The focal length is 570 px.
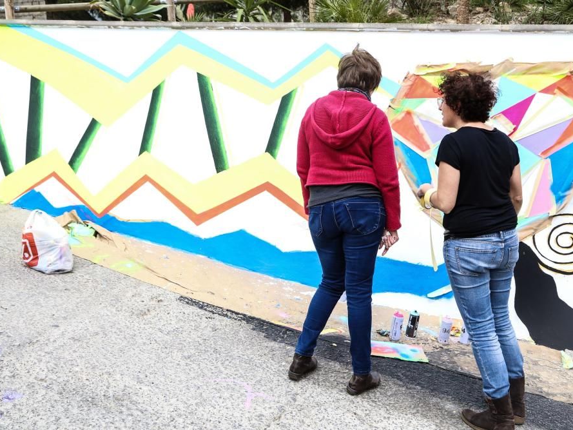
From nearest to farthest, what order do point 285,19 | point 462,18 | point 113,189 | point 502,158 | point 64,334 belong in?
point 502,158 → point 64,334 → point 113,189 → point 462,18 → point 285,19

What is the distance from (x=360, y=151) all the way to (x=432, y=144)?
136cm

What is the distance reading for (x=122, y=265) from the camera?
437 centimetres

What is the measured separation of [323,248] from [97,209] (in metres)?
3.02

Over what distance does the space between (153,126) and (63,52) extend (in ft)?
3.96

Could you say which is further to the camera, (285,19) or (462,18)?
(285,19)

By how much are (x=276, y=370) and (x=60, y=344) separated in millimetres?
1172

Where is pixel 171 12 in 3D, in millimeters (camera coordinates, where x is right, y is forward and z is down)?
(-1080, 5338, -1894)

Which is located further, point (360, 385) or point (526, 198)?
point (526, 198)

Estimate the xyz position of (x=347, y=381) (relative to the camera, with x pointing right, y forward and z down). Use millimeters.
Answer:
(312, 2953, 860)

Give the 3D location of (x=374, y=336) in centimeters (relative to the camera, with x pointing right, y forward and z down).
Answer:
(56, 364, 77)

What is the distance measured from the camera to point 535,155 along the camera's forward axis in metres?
3.60

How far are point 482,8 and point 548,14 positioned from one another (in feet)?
10.8

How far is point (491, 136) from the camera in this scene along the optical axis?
8.28ft

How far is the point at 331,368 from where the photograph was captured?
10.1 feet

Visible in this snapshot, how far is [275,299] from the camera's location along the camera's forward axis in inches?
162

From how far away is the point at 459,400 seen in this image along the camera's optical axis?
2.88 m

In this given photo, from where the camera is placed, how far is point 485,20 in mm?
13469

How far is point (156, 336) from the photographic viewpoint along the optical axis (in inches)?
130

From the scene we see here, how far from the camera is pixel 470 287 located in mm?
2531

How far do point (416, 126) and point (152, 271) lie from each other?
7.22 feet

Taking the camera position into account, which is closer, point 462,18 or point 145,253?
point 145,253

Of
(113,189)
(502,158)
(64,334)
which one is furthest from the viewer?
(113,189)
